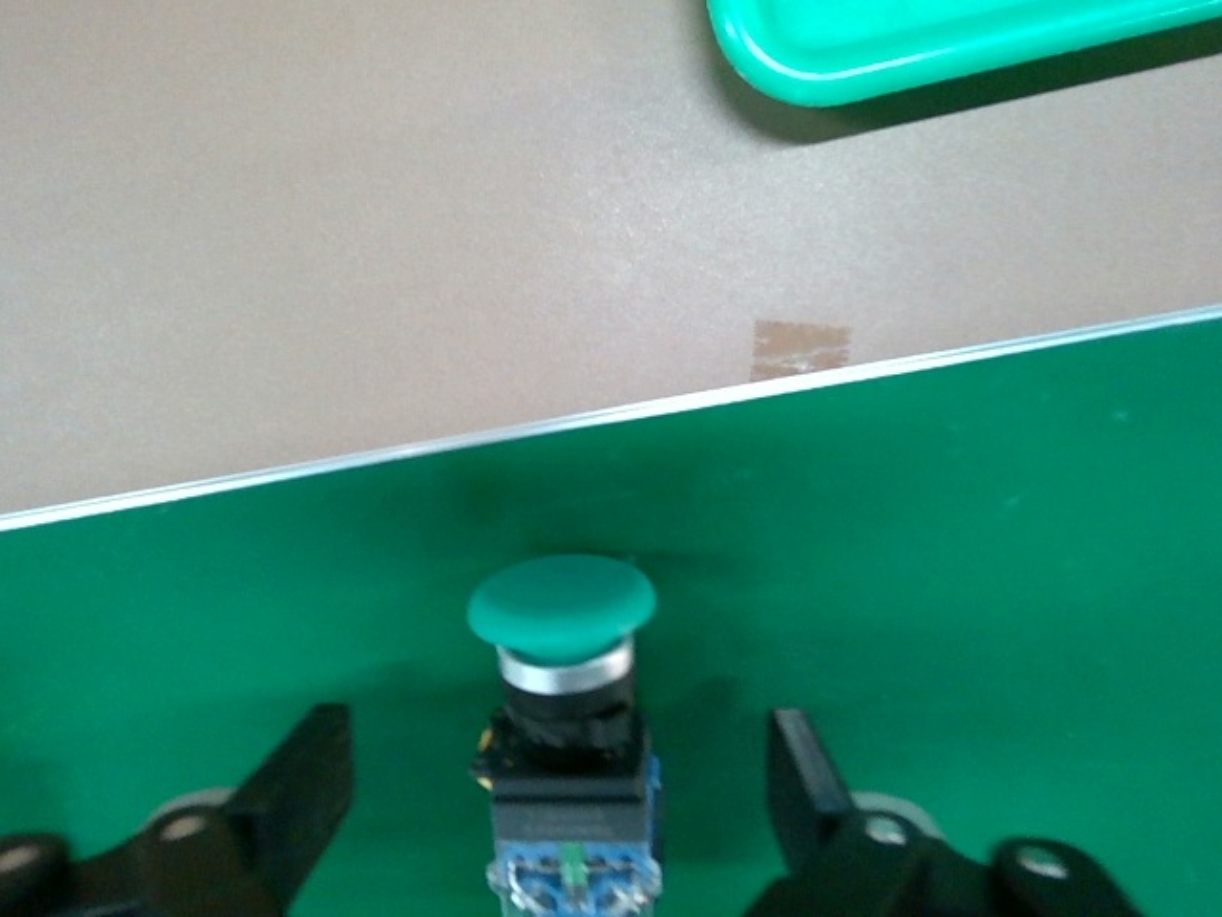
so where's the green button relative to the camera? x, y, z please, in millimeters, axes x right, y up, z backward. (-12, -31, -155)
